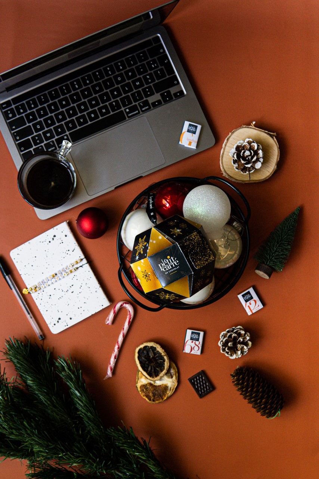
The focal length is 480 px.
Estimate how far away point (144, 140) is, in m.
0.75
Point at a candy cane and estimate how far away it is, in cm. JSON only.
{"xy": [122, 331], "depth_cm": 76.7}
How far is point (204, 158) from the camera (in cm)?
76.7
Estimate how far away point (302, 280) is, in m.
0.77
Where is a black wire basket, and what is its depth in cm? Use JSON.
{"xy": [219, 274], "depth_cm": 74.9}
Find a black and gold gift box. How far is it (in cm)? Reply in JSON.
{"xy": [173, 259], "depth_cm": 59.1}
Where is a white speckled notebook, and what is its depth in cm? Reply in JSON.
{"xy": [64, 290], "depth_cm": 76.3}
